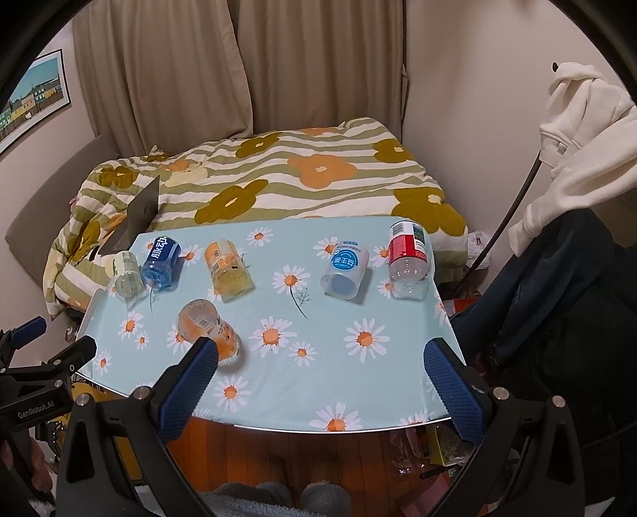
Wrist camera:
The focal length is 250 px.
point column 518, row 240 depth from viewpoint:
28.0 centimeters
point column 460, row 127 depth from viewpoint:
78.4 centimeters
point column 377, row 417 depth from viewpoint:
26.0 centimeters
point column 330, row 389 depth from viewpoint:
29.2 centimeters
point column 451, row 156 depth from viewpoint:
91.7 centimeters
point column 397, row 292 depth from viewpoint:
38.2 centimeters
